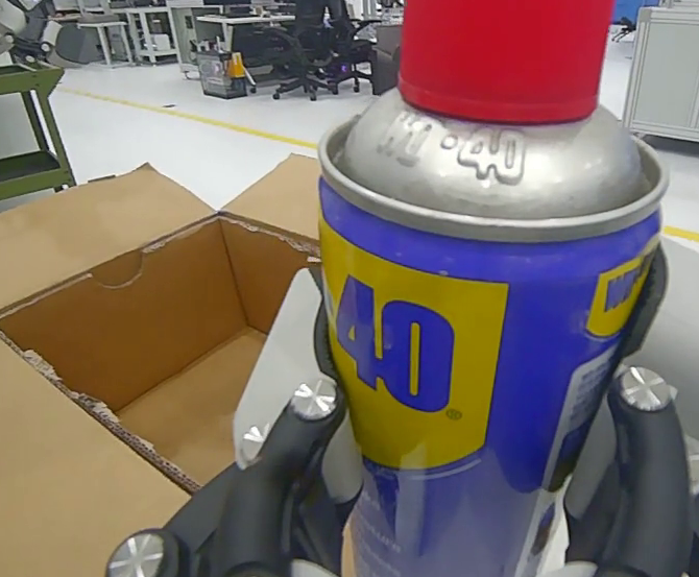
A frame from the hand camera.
Operator: checking depth order, point x=185, y=485 or the can near x=477, y=247 nearer the camera?
Robot: The can near x=477, y=247.
Operator: How far would I have to move to get from the can near x=477, y=247 to point x=635, y=510 in a straight line? I need it in meters. A rough figure will do.
Robot: ~0.04 m.
Operator: How far is point x=569, y=304 from where the picture was taken? I need it in meters. A rough figure will do.
Robot: ~0.07 m.
Operator: Point x=426, y=321 — depth? I need it in meters. A rough figure will do.
Robot: ~0.08 m.
Operator: Point x=25, y=485 or point x=71, y=124, which one's closer?
Robot: Point x=25, y=485.
Operator: Which is further into the scene, point x=635, y=510 or point x=74, y=335?
Robot: Point x=74, y=335.
